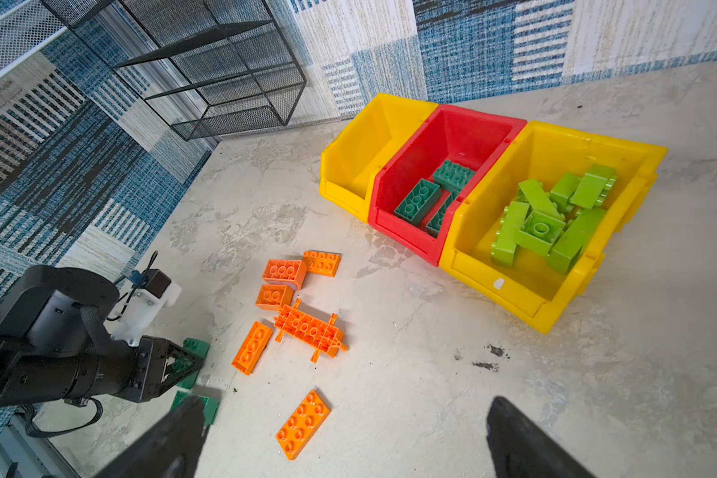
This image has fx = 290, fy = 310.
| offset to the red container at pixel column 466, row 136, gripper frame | Right by 17.1 cm, up by 4.3 cm and forward by 36.1 cm. |
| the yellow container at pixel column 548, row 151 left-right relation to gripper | Right. |
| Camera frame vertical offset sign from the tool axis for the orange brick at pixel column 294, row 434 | Down. |
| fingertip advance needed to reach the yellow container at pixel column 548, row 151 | 27.5 cm. |
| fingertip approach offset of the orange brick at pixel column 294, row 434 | 14.3 cm. |
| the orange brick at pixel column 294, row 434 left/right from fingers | Left by 5.4 cm. |
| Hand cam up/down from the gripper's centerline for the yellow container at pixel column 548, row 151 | Up. |
